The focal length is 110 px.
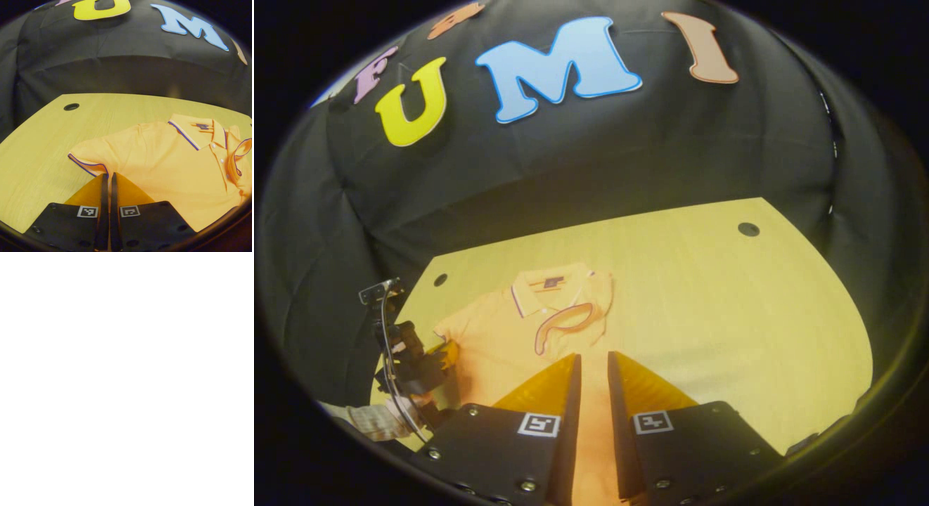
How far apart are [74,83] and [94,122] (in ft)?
1.195

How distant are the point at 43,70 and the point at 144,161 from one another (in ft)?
2.378

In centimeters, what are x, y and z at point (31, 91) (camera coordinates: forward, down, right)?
(52.4, -27.6, -63.0)

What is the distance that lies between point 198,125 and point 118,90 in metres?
0.374

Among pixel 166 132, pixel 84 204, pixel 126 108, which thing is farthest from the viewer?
pixel 126 108

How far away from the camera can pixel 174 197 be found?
12.4cm

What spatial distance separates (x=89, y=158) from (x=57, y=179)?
0.235ft

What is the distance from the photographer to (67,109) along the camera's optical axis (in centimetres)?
34.1

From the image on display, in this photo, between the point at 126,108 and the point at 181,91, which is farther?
the point at 181,91

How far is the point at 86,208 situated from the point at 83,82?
1.851 feet

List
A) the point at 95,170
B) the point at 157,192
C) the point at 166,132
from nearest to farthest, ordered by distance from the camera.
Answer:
the point at 157,192
the point at 95,170
the point at 166,132

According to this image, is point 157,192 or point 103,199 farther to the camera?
point 157,192

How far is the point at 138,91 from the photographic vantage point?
48.5cm

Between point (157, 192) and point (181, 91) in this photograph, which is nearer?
point (157, 192)

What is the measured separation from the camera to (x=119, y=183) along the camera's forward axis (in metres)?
0.115

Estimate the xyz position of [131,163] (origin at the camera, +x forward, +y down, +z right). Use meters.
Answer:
(0.174, 0.070, 0.010)

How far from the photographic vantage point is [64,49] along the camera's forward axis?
0.392 metres

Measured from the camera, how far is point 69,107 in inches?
14.08

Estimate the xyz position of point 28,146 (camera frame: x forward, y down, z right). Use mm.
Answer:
(187, 56, -228)

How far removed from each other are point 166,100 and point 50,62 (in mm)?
646

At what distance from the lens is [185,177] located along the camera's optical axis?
0.505 ft

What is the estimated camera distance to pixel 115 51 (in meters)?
0.395

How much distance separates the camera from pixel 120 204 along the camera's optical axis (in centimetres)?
7.3
